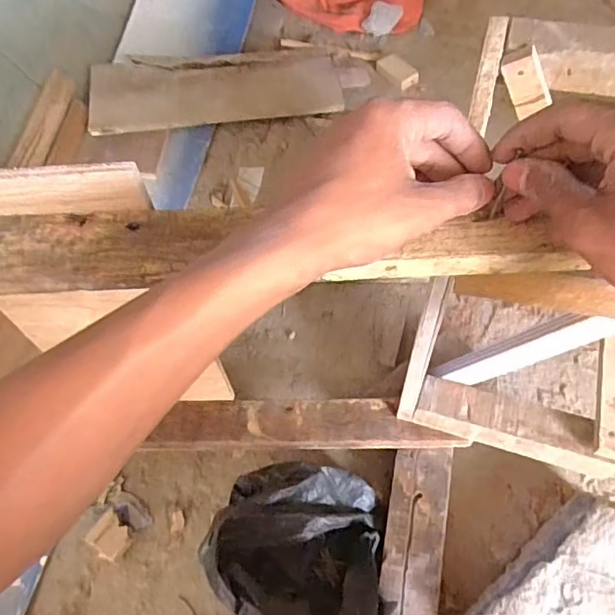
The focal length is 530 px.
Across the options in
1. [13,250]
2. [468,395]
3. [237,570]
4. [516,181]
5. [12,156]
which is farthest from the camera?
[12,156]

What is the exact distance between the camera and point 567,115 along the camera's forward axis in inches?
10.06

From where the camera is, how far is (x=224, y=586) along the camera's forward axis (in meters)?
0.459

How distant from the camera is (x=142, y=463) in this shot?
63.0cm

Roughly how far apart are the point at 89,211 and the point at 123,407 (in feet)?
0.562

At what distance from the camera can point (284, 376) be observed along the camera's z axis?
0.680 m

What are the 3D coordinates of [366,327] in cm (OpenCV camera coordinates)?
(7.8, 2.7, 70.5)

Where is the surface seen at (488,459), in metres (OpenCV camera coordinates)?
(0.209, 0.176, 0.613)

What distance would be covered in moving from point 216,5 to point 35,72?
352mm

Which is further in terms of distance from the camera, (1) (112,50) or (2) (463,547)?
(1) (112,50)

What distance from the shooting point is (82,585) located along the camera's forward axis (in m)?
0.566

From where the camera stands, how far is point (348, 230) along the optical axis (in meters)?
0.251

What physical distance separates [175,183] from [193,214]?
541 mm

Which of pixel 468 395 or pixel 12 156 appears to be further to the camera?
pixel 12 156

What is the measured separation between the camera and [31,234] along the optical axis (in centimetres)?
32.8

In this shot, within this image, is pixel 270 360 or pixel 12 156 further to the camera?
pixel 12 156

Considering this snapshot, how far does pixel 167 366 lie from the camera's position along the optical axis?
228 millimetres

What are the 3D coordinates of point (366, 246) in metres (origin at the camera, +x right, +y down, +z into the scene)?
(0.029, -0.030, 0.259)

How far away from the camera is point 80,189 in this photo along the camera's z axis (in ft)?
1.054

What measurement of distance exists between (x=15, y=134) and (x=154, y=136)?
21.1cm

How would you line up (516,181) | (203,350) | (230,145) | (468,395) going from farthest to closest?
(230,145) → (468,395) → (516,181) → (203,350)

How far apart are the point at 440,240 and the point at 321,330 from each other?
405 millimetres

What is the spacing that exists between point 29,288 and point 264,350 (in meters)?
0.401
